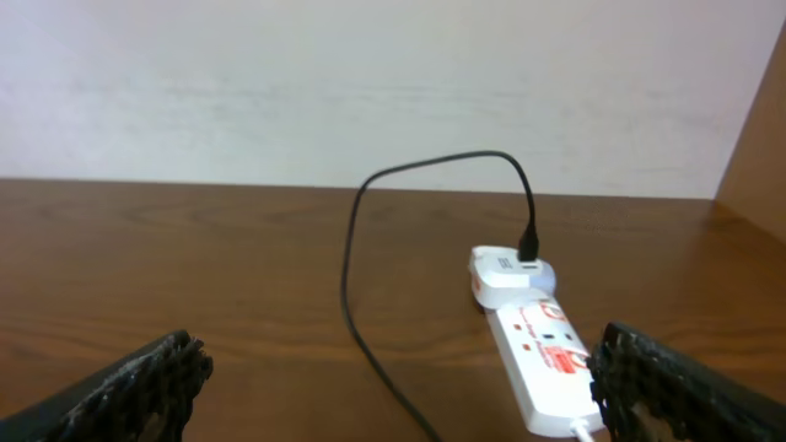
Prompt: Is the charger at (528,246) in the direction the gripper goes when it moves left in the camera image? Answer in JSON.
Response: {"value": "no"}

Prompt: Which way should I slide the picture under the crop box to centre the socket at (540,356), right or left? Answer in JSON.
Response: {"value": "left"}

